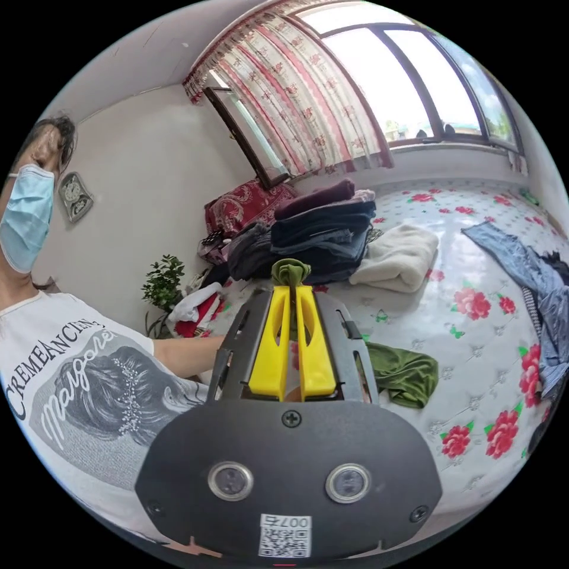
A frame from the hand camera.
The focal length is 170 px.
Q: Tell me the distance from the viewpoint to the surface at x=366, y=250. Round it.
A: 70 centimetres
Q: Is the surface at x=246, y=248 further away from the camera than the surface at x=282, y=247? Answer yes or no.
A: yes
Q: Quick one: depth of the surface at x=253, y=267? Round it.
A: 101 centimetres
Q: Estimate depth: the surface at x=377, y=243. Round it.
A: 68 centimetres
